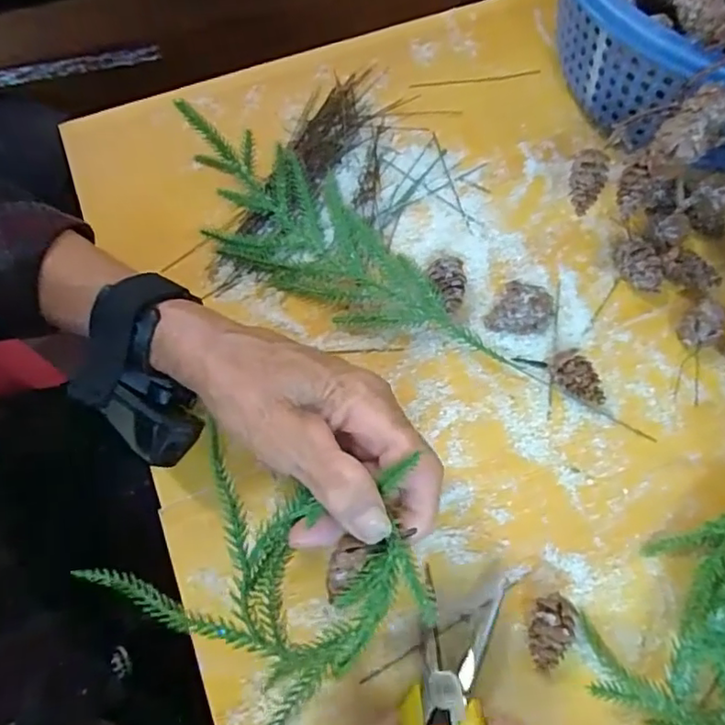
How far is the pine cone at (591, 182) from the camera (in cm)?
34.8
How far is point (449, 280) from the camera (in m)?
0.35
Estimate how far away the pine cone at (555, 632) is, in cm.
28.9
